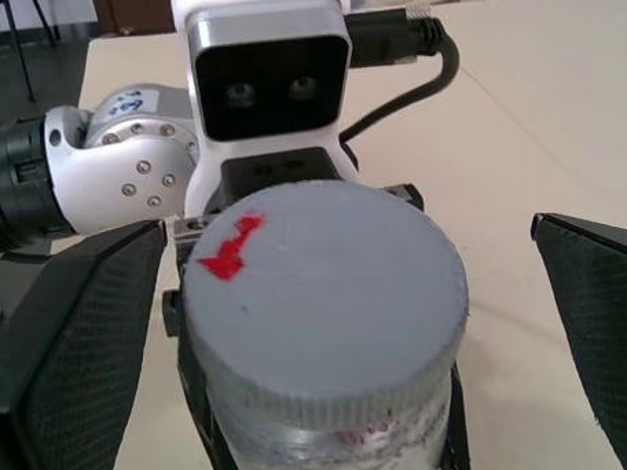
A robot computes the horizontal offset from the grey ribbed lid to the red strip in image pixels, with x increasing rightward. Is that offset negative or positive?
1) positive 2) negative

2

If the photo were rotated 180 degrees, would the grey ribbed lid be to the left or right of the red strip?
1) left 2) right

1

